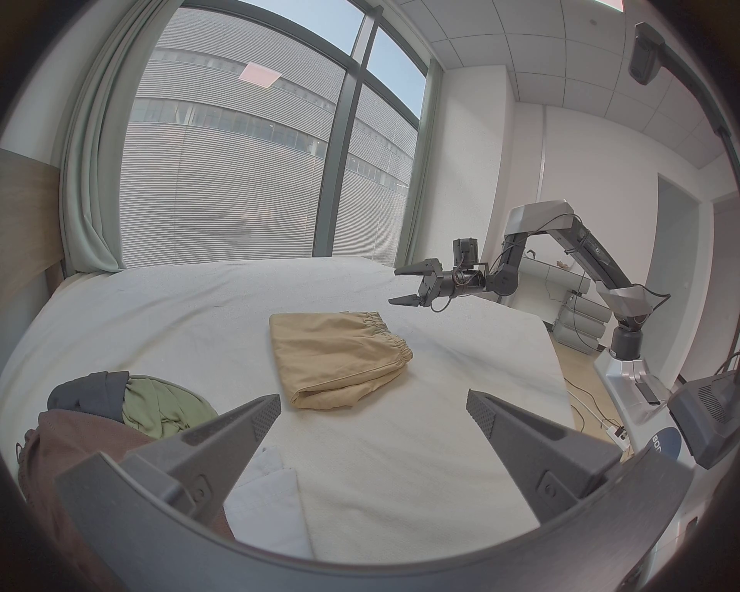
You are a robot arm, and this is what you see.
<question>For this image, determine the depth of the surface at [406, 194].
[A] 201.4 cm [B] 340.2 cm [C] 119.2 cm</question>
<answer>A</answer>
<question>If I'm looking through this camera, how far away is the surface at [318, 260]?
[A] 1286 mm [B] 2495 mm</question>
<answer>A</answer>
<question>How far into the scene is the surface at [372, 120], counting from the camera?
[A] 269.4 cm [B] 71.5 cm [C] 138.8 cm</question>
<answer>C</answer>
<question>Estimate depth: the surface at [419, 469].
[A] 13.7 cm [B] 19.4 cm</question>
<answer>B</answer>
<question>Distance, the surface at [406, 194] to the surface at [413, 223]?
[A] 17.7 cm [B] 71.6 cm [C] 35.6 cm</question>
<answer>C</answer>
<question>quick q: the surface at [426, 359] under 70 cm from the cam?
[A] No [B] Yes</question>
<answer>B</answer>
